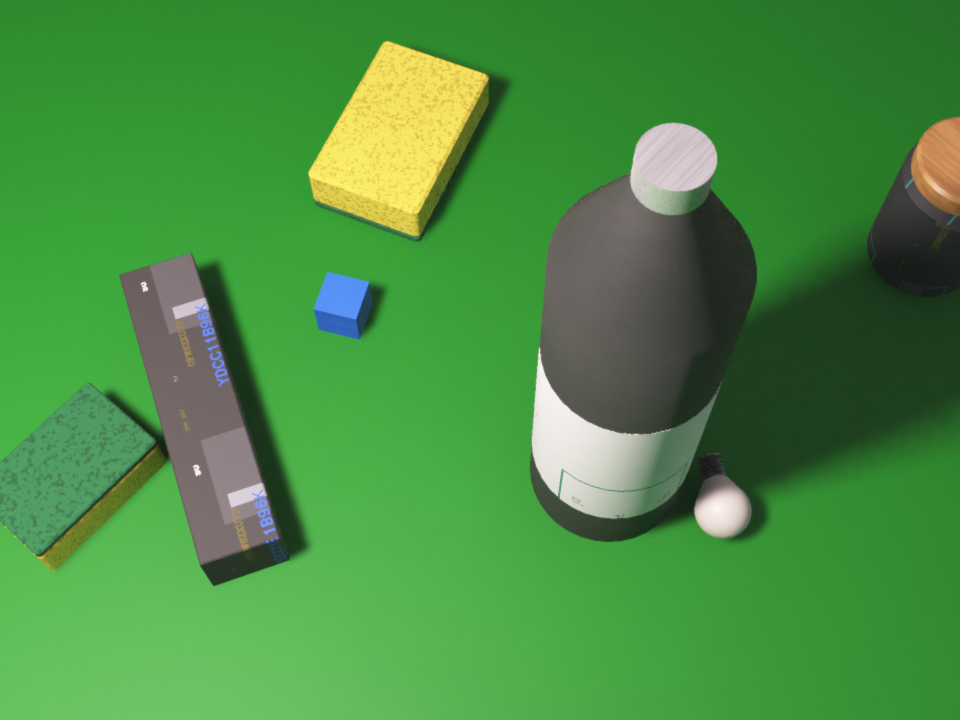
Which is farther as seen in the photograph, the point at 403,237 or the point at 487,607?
the point at 403,237

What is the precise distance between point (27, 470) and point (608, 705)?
0.342m

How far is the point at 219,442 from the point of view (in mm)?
723

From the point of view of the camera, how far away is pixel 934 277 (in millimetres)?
779

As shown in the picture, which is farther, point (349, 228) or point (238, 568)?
point (349, 228)

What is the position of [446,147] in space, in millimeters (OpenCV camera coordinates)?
(-21, -132, 814)

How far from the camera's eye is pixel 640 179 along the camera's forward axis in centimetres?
47.9

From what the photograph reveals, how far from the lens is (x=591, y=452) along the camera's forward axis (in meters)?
0.630

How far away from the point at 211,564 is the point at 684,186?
355mm

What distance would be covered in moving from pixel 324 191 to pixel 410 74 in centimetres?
9.6

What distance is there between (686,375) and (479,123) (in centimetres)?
36.0

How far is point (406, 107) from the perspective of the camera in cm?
82.8

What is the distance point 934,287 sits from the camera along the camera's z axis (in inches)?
31.08

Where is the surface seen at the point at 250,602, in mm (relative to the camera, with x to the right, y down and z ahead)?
(-127, 134, 724)

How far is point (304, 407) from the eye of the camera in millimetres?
776

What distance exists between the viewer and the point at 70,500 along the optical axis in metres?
0.717

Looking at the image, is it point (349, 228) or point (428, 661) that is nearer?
point (428, 661)
